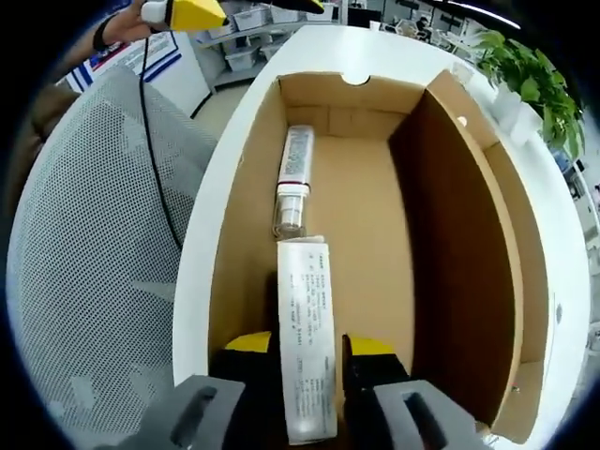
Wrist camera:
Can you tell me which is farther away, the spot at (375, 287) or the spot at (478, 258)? spot at (375, 287)
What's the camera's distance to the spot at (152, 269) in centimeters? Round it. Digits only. 16
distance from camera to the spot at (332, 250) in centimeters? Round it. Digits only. 17
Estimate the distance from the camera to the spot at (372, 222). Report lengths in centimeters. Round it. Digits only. 17
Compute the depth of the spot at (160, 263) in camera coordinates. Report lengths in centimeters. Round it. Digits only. 17
